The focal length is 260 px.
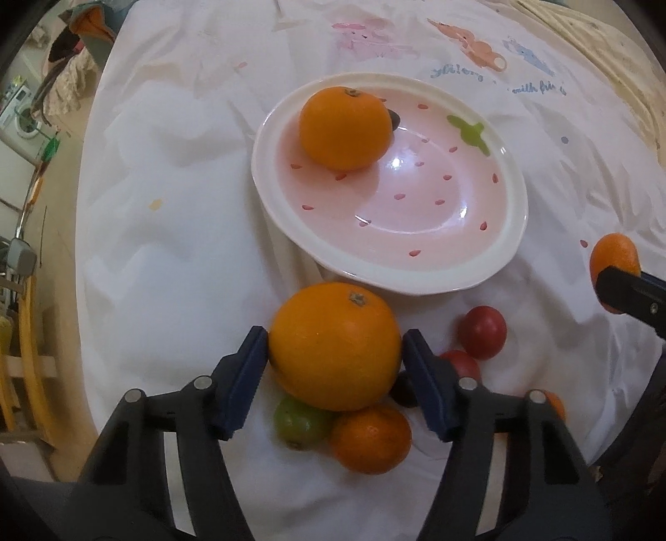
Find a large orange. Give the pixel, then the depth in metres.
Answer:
[335, 346], 0.095 metres

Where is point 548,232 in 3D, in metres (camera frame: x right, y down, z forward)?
(0.176, -0.028, 0.156)

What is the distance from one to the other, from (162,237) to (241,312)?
7.7 centimetres

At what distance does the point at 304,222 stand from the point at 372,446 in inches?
4.78

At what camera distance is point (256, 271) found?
0.466ft

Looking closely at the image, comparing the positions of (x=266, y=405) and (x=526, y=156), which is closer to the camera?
(x=266, y=405)

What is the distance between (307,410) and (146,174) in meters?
0.20

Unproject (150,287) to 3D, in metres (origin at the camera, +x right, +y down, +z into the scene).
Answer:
(-0.115, 0.013, 0.130)

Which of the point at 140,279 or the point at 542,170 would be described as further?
the point at 542,170

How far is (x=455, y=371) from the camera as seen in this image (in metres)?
0.08

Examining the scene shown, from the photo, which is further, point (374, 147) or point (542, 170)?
point (542, 170)

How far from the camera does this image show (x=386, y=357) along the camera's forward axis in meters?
0.10

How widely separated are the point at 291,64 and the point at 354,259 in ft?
0.70

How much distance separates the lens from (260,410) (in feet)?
0.39

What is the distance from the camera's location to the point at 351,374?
94 millimetres

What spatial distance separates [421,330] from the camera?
14.2cm

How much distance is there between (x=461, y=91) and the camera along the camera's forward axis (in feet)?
0.63

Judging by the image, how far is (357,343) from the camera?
0.316 ft
